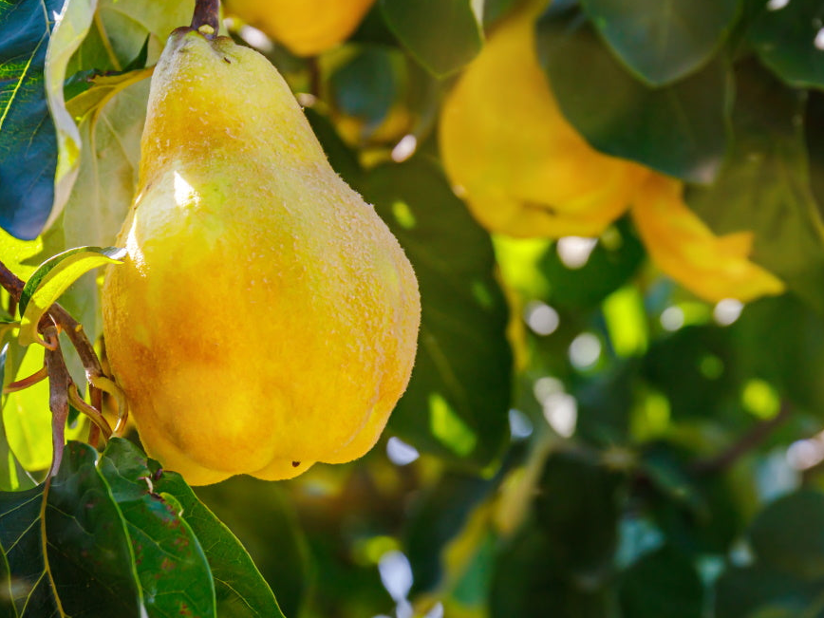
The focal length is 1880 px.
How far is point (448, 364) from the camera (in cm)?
65.0
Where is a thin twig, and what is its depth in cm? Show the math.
Pixel: (57, 402)
Endpoints: (54, 326), (57, 473)
Apparent span = sqrt((57 - 54)**2 + (473 - 326)**2) = 147 px
Real span ~ 3.2 cm
Distance = focal length * real span / apparent span = 1880 * 3.2 / 147 = 40.9 cm
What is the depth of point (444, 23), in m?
0.573
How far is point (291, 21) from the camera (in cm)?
62.7
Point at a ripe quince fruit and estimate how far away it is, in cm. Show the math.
Pixel: (251, 280)
Endpoints: (204, 33), (285, 477)
Apparent span = sqrt((285 - 204)**2 + (477 - 33)**2) = 451 px
Real span ~ 9.9 cm
Distance = focal length * real span / apparent span = 1880 * 9.9 / 451 = 41.3 cm
